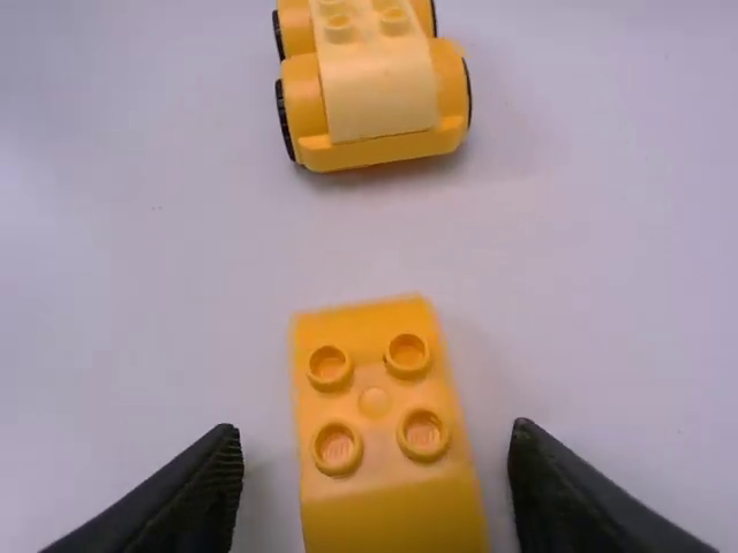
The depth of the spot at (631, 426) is 0.10 m.
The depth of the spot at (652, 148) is 0.15 m.
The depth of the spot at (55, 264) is 0.14 m.
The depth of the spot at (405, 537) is 0.08 m.
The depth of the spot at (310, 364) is 0.09 m.
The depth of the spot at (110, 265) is 0.14 m.
